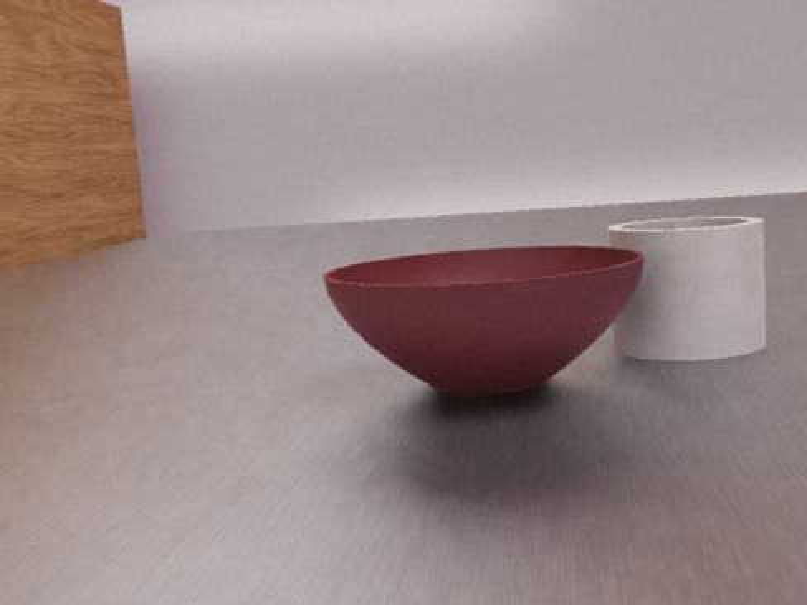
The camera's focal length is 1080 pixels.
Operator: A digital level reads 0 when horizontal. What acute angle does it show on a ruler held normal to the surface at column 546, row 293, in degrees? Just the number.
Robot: 14
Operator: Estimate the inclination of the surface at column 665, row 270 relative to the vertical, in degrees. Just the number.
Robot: 0
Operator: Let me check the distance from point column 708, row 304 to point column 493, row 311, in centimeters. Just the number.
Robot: 10.2
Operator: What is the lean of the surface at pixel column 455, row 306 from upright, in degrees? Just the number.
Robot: 20
